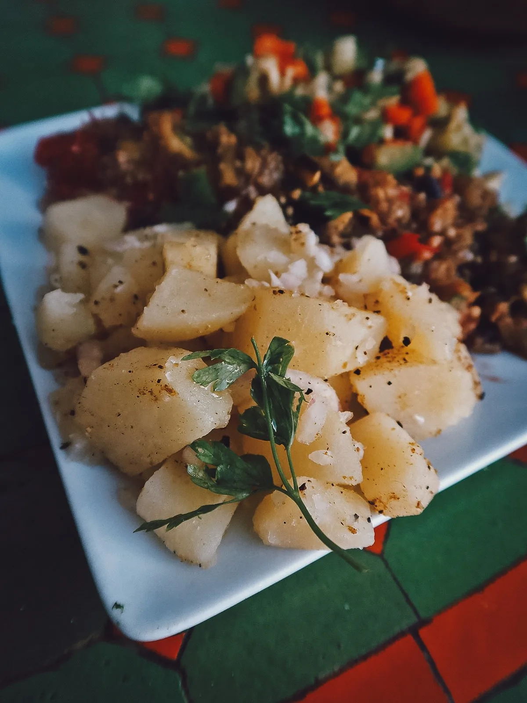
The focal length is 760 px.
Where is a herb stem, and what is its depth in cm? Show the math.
Pixel: (286, 484)
Edge pixels: (251, 339), (358, 571)
Span in the image = √((358 − 251)² + (571 − 339)²) = 255 px
True span ≈ 7.1 cm
Depth = focal length × true span / span in the image = 760 × 7.1 / 255 = 21.2 cm
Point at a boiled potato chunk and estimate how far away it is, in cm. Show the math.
Pixel: (311, 330)
Edge pixels: (241, 318), (379, 344)
Span in the image = √((379 − 241)² + (344 − 318)²) = 140 px
True span ≈ 4.6 cm
Depth = focal length × true span / span in the image = 760 × 4.6 / 140 = 25.0 cm
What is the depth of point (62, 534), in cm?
26.0
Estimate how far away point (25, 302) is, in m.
0.280
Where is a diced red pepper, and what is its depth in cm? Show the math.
Pixel: (409, 247)
Edge pixels: (386, 243), (435, 252)
Span in the image = √((435 − 386)² + (252 − 243)²) = 50 px
True span ≈ 2.1 cm
Depth = focal length × true span / span in the image = 760 × 2.1 / 50 = 31.9 cm
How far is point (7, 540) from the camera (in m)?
0.258
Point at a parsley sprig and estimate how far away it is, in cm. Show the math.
Pixel: (254, 425)
Edge pixels: (247, 497), (254, 339)
Span in the image = √((254 − 247)² + (497 − 339)²) = 158 px
True span ≈ 4.7 cm
Depth = focal length × true span / span in the image = 760 × 4.7 / 158 = 22.6 cm
